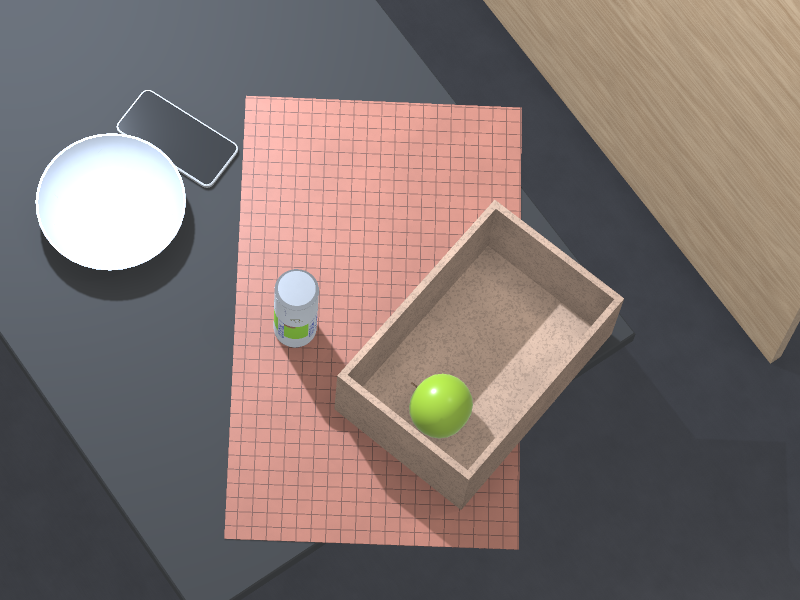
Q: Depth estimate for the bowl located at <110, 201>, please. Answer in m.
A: 3.34 meters
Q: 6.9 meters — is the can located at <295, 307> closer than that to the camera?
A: yes
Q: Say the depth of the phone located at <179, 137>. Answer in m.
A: 3.38 meters
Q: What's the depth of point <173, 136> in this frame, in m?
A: 3.38 meters
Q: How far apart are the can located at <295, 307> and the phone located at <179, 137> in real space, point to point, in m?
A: 0.34 meters
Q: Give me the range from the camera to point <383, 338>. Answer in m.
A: 3.19 meters
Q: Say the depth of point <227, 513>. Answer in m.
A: 3.20 meters
